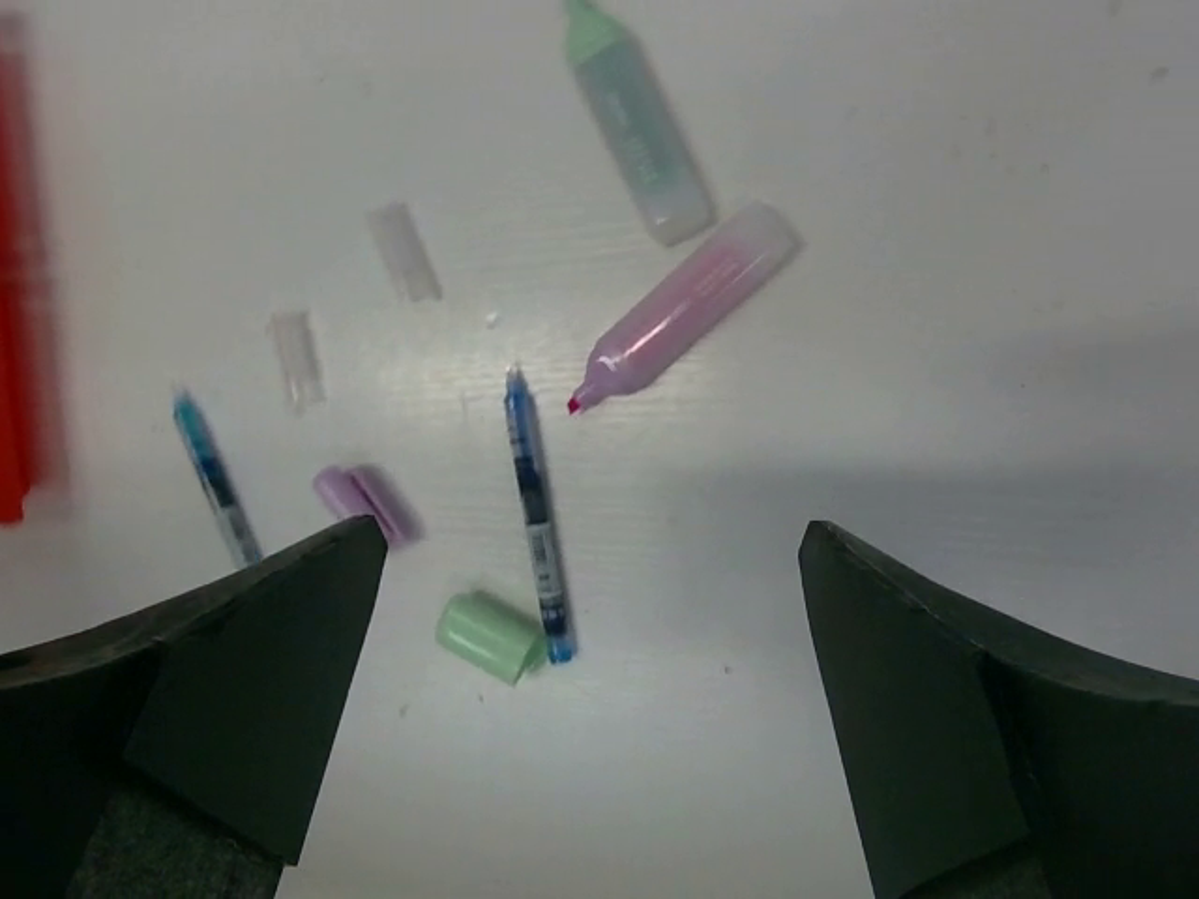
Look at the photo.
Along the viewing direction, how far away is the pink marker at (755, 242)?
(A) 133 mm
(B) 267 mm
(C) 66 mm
B
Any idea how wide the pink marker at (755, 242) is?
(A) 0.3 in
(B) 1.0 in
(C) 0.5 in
B
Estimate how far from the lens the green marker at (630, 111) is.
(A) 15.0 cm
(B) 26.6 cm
B
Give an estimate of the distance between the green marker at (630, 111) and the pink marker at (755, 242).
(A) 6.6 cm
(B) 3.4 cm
A
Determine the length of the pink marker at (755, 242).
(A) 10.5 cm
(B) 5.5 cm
A
